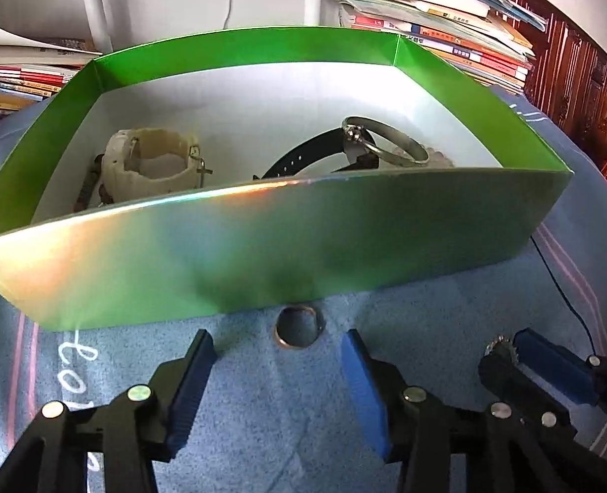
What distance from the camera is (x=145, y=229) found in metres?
0.076

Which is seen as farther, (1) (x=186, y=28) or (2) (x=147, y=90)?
(1) (x=186, y=28)

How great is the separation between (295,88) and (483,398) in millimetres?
268

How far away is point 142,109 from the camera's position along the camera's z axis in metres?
0.221

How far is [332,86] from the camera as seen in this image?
0.831ft

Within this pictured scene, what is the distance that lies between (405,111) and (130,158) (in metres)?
0.235

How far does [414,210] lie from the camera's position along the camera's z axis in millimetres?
99

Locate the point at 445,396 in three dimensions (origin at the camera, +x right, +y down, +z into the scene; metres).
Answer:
(0.065, 0.066, 0.114)

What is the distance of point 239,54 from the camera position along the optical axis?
0.211 metres

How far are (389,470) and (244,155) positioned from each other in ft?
0.661

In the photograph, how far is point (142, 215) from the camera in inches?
2.83

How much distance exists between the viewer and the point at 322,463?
3.79 inches

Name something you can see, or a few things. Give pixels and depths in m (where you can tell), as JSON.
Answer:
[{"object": "cream bracelet", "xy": [150, 167]}, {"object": "silver bangle", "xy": [385, 142]}, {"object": "plain metal ring", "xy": [297, 334]}, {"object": "toothed ring", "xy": [499, 343]}, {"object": "black strap", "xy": [301, 159], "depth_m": 0.177}, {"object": "green box", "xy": [226, 261], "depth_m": 0.098}]

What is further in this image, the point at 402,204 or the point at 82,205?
the point at 82,205

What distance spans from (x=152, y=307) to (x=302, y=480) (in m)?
0.092

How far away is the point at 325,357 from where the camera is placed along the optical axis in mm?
124

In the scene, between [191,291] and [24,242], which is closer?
[24,242]

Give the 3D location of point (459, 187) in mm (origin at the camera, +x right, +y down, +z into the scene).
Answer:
(54, -21, 94)
